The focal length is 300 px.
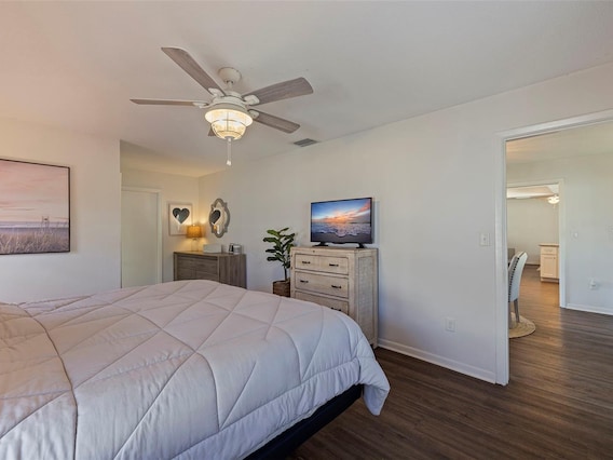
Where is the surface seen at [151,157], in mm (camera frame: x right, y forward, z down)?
(-2308, 4439, -1084)

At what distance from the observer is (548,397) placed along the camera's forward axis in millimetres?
2277

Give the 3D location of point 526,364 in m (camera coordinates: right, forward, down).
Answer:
(2.05, 2.83, 1.25)

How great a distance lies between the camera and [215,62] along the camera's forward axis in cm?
199

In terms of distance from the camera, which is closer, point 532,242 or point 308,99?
point 308,99

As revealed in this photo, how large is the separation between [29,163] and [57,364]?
118 inches

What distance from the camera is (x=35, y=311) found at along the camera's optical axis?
170 cm

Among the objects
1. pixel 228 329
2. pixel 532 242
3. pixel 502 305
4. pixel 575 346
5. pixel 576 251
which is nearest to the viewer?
pixel 228 329

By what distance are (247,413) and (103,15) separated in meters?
2.07

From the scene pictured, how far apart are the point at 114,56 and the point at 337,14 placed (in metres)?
1.43

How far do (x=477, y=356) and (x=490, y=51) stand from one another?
237cm

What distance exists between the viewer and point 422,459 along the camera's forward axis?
1684 millimetres

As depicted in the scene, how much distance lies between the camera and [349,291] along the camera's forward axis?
9.82 ft

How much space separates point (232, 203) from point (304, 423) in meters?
4.21

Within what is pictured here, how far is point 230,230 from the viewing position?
5231mm

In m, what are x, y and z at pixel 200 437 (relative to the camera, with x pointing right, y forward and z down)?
(-0.36, 1.02, 0.71)

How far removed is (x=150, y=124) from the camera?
314 cm

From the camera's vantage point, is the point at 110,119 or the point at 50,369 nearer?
the point at 50,369

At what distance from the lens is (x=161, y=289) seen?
2.21 m

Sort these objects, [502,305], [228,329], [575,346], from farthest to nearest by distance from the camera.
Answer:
[575,346] > [502,305] > [228,329]

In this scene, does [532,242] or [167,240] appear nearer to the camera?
[167,240]

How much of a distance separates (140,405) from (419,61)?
7.82 ft

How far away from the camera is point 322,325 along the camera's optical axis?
1622 mm
